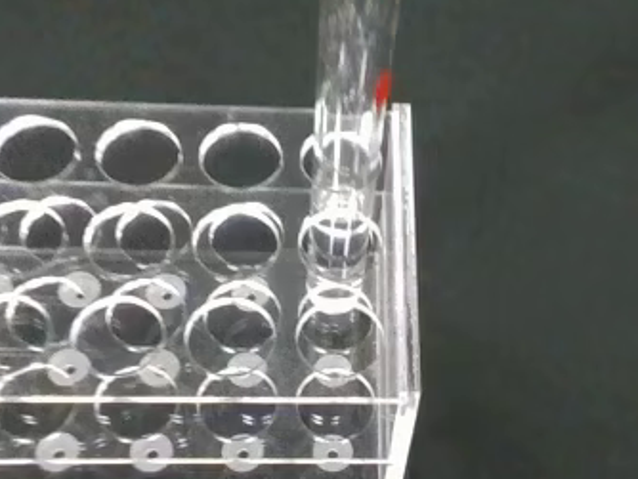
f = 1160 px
Question: Estimate depth: the spot at (25, 77). Give it in cm. No need to be exact.
Answer: The picture puts the spot at (25, 77) at a depth of 38 cm.

Question: I'm trying to figure out how much farther back the spot at (419, 65) is than the spot at (371, 193). Any idea (cm)? No need to be exact.
Answer: From the viewpoint, the spot at (419, 65) is farther than the spot at (371, 193) by approximately 11 cm.

Question: Quick one: depth of the test tube at (360, 63) (cm)? No need to be exact.
Answer: From the viewpoint of this photo, the test tube at (360, 63) is 24 cm away.

Question: Next: the spot at (455, 123) or the spot at (509, 457), which is closer to the camera?
Answer: Checking the spot at (455, 123) against the spot at (509, 457), the one with less depth is the spot at (509, 457).

